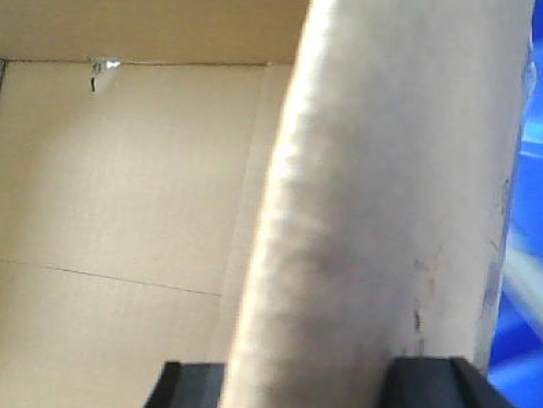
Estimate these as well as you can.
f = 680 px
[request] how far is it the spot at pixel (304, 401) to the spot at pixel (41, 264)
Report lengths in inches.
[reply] 14.3 in
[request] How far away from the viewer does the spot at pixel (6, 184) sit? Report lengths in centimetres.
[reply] 43.5 cm
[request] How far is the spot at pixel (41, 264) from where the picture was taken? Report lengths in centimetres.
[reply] 41.2 cm
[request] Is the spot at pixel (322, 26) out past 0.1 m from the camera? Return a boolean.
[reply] False
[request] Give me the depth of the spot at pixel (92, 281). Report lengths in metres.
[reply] 0.394 m
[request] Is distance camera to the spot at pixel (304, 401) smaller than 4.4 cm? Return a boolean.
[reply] False
